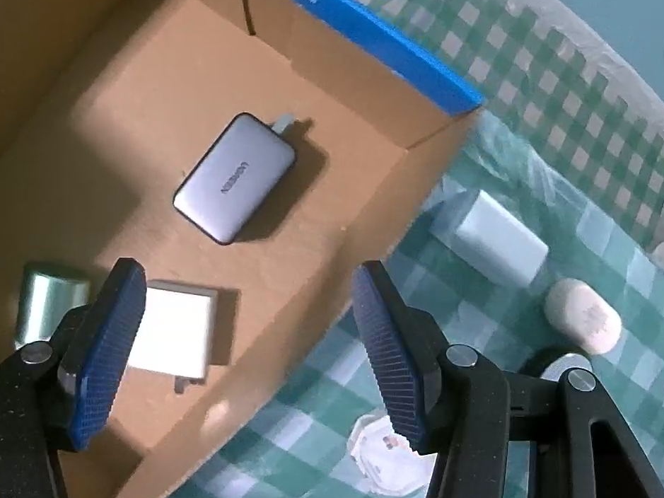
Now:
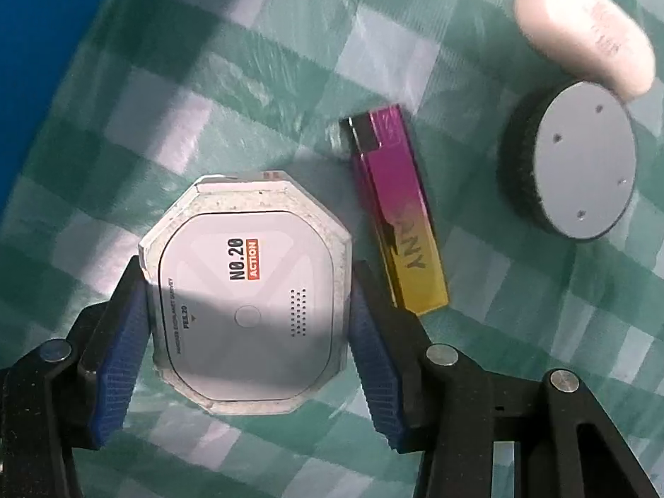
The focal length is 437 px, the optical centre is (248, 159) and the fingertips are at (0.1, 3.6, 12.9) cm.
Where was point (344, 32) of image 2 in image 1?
[450, 314]
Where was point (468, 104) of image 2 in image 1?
[504, 357]
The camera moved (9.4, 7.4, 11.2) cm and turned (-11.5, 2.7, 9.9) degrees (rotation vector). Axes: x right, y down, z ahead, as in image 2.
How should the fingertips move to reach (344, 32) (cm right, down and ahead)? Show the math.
Match in image 1: (450, 314)
Lens distortion: too large to triangulate
Depth by eye ≈ 15.5 cm
Right of the camera ≈ 3.6 cm
Down from the camera ≈ -4.7 cm
Offset = (right, down, depth) - fingertips = (3.6, -4.7, 15.5) - (0.1, 3.6, 12.9) = (3.5, -8.3, 2.6) cm
Would the fingertips close on that exact spot? no
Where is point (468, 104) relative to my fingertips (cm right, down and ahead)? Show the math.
Match in image 1: (504, 357)
Lens distortion: too large to triangulate
Depth by eye ≈ 15.3 cm
Right of the camera ≈ 8.5 cm
Down from the camera ≈ -2.1 cm
Offset = (right, down, depth) - fingertips = (8.5, -2.1, 15.3) - (0.1, 3.6, 12.9) = (8.4, -5.7, 2.4) cm
Would the fingertips close on that exact spot? no
